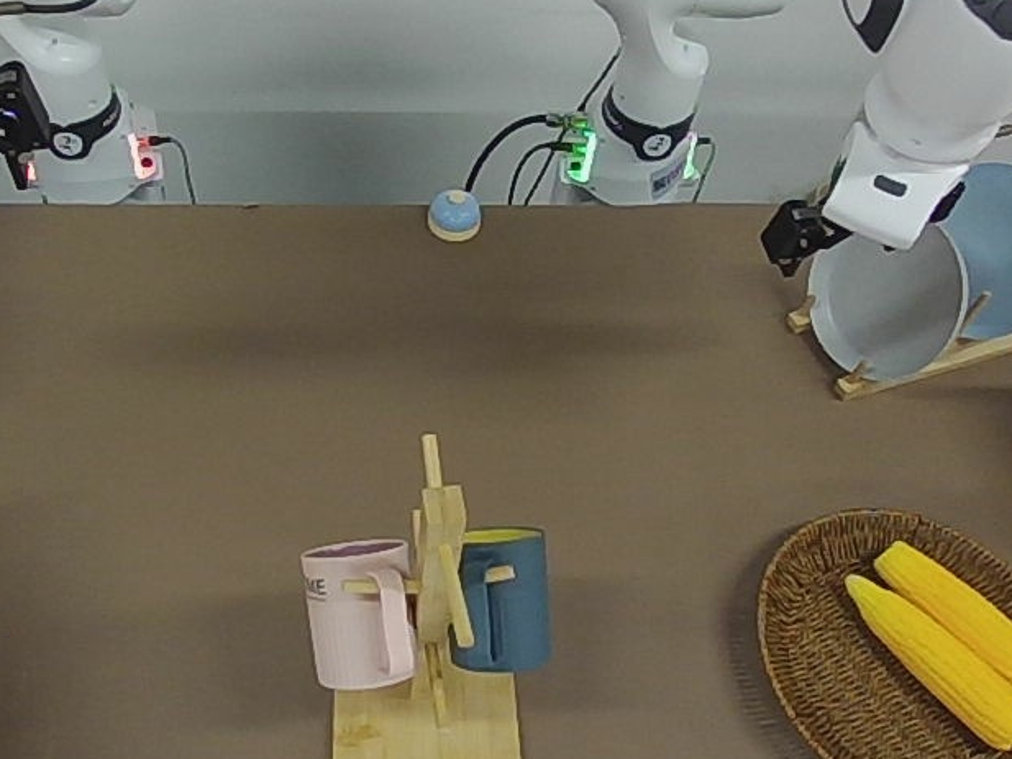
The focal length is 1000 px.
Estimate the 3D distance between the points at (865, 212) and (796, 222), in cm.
10.4
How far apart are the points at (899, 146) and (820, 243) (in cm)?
15.6
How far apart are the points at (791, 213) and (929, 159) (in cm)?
13.2
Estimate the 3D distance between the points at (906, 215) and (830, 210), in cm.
4.8
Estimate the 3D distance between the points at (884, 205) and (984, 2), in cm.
15.4
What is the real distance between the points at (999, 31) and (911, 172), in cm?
13.0
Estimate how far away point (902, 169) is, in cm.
69.9
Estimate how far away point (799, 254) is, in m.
0.85
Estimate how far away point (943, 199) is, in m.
0.82
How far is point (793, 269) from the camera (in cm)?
87.9
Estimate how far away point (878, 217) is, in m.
0.70
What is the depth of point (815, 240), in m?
0.84
